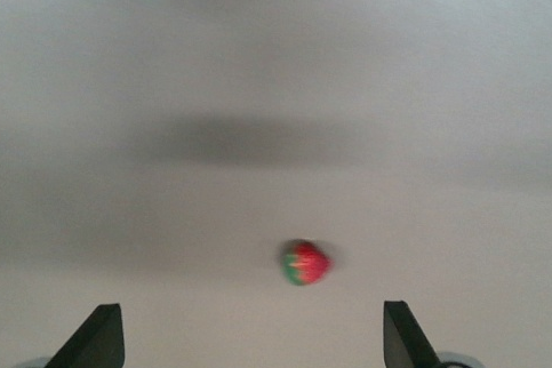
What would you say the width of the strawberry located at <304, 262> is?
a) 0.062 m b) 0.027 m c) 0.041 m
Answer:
c)
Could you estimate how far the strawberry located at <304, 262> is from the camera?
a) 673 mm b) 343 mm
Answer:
b)
